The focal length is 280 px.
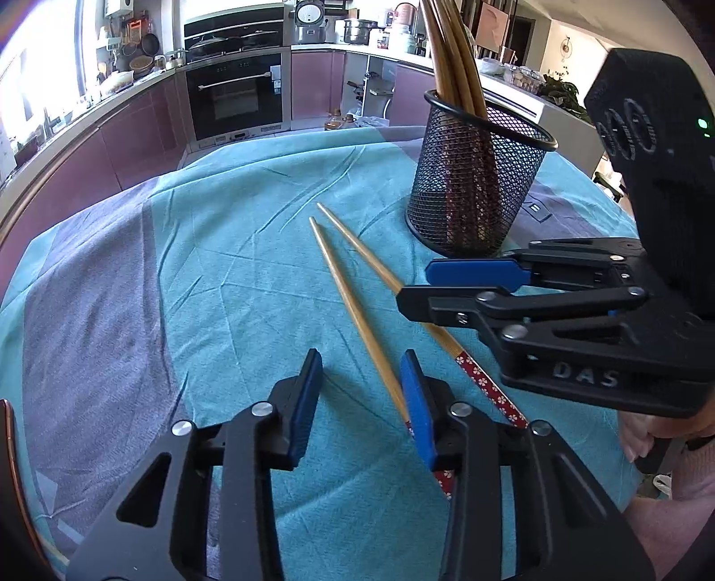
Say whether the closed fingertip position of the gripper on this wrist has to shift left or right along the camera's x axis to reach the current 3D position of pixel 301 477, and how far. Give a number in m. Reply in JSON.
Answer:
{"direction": "left", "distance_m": 0.023}

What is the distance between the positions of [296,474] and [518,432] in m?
0.085

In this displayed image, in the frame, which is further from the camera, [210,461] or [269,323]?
[269,323]

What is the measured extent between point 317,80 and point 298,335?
7.641 ft

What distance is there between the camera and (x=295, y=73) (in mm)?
1592

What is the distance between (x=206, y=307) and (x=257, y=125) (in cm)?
230.2

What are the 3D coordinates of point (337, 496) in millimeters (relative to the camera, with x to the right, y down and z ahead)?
(-9, 84, 88)

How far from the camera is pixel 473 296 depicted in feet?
0.345

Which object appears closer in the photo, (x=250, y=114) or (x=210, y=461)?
(x=210, y=461)

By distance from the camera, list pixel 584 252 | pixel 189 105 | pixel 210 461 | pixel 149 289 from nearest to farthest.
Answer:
pixel 210 461
pixel 584 252
pixel 149 289
pixel 189 105

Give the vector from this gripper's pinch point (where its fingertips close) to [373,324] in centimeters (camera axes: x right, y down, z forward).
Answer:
(0.7, -1.7, 1.0)

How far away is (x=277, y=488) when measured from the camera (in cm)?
8.7

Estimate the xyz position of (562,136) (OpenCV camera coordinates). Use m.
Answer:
(0.610, -0.461, 0.562)

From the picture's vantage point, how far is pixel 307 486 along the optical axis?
8.9cm

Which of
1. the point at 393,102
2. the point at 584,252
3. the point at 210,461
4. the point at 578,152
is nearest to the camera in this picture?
the point at 210,461

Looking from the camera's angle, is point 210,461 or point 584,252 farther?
point 584,252

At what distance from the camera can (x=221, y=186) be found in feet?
0.633

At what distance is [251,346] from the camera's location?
0.126 metres

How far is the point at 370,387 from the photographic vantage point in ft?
0.393

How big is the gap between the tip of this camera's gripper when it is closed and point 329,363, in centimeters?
1.5

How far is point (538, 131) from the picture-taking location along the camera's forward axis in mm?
134

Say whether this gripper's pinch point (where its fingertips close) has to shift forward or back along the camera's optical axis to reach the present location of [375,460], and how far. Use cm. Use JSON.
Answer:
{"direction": "back", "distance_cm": 3.2}

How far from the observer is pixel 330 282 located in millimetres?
155

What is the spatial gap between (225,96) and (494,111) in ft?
7.301

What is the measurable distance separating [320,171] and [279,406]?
201mm

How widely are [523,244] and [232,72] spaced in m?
2.249

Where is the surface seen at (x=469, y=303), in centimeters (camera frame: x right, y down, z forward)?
(4.2, 0.6, 10.1)
